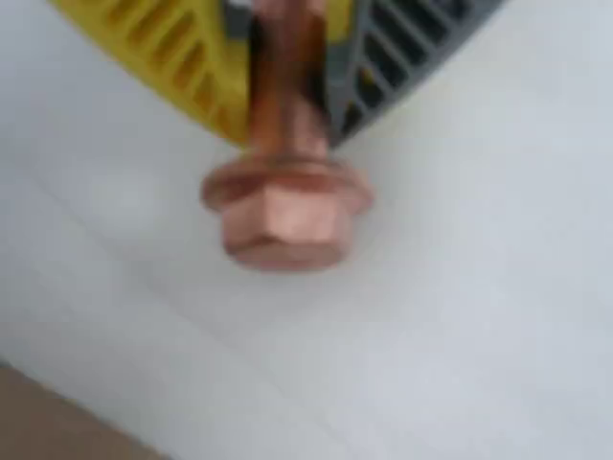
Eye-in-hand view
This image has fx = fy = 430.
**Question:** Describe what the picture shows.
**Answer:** A yellow finger and a grey finger hold a copper-colored flanged hex bolt above a pale surface, with a brown area in the lower left corner.

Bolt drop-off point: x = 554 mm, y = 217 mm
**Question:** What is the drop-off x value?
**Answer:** The drop-off x value is 554 mm.

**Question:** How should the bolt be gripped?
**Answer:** Firmly by the shank, keeping the head clear.

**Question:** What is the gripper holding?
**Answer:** The gripper is holding a copper-colored bolt with a flanged hex head.

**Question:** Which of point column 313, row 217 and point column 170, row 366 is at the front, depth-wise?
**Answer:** point column 313, row 217

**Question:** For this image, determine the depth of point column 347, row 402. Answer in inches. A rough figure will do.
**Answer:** 5 inches

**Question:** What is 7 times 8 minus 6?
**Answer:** 7 times 8 minus 6 is 50.

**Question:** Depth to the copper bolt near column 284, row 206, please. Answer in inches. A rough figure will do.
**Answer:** 3 inches

